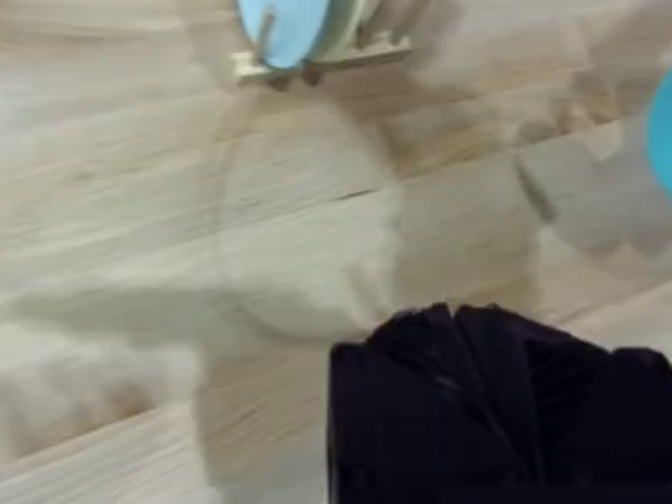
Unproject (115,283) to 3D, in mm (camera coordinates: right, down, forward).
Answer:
(-133, 19, 355)

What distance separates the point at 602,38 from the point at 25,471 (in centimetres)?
52.5

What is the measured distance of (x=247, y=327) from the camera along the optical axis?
0.375 meters

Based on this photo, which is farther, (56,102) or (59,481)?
(56,102)

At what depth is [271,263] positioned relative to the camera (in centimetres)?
38.7

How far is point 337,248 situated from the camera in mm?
403

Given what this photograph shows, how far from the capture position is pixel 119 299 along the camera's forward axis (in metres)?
0.354

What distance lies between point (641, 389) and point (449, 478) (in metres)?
0.064

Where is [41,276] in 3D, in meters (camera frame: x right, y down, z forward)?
(-0.172, 0.014, 0.343)

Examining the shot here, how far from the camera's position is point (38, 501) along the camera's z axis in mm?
322

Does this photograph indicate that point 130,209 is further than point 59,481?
Yes

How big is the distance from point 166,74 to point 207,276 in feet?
0.439

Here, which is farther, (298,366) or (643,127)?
(643,127)

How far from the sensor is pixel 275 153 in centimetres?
40.1

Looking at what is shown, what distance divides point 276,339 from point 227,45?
0.199m

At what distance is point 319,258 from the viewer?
1.305 feet

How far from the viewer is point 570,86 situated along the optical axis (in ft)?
1.602
